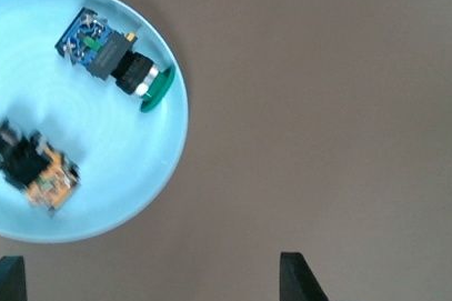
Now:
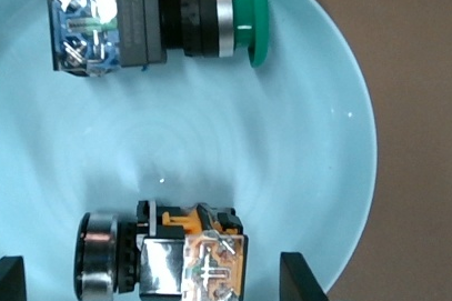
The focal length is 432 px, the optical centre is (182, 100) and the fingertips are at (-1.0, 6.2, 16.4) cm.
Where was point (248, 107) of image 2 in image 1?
[122, 124]
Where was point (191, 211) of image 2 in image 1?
[57, 153]
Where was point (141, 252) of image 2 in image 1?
[25, 157]
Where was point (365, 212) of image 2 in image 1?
[135, 209]
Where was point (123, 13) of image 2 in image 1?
[105, 48]
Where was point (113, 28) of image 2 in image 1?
[95, 50]
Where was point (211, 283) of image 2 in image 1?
[46, 195]
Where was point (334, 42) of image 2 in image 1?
[181, 128]
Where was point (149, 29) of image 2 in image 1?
[111, 63]
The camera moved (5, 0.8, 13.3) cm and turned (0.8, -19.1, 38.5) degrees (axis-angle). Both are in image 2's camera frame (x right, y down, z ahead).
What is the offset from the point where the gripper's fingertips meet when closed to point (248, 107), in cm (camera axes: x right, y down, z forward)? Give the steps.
Same point in image 1: (122, 124)
Lens distortion: small
With the camera's turn undone = (122, 124) rotated by (-0.8, 19.1, -38.5) degrees = (287, 115)
Shift in x = 287 - 248 = 39 px
Pixels from centre = 287 - 182 = 105 px
Depth = (focal length × move right - pixels from centre × move ahead) / shift = (432 × 5 - 105 × 13.3) / 39 = (2160 - 1396.5) / 39 = 763.5 / 39 = 19.6 cm
Right of the camera = (x - centre x) × depth / focal length = (248 - 182) × 19.6 / 432 = 3.0 cm
Down from the camera = (y - centre y) × depth / focal length = (107 - 100) × 19.6 / 432 = 0.3 cm
Offset = (right, down, depth) - fingertips = (3.0, 0.3, 19.6) - (-1.0, 6.2, 16.4) = (4.0, -5.9, 3.2) cm
Is that point where the fingertips would close? no
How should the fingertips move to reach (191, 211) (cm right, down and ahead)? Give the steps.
Same point in image 1: (57, 153)
Lens distortion: small
With the camera's turn undone = (57, 153) rotated by (-0.8, 19.1, -38.5) degrees = (254, 176)
Shift in x = 254 - 191 = 63 px
Pixels from centre = 254 - 182 = 72 px
Depth = (focal length × move right - pixels from centre × move ahead) / shift = (432 × 5 - 72 × 13.3) / 63 = (2160 - 957.6) / 63 = 1202.4 / 63 = 19.1 cm
Right of the camera = (x - centre x) × depth / focal length = (191 - 182) × 19.1 / 432 = 0.4 cm
Down from the camera = (y - centre y) × depth / focal length = (211 - 100) × 19.1 / 432 = 4.9 cm
Offset = (right, down, depth) - fingertips = (0.4, 4.9, 19.1) - (-1.0, 6.2, 16.4) = (1.4, -1.3, 2.7) cm
Is that point where the fingertips would close? no
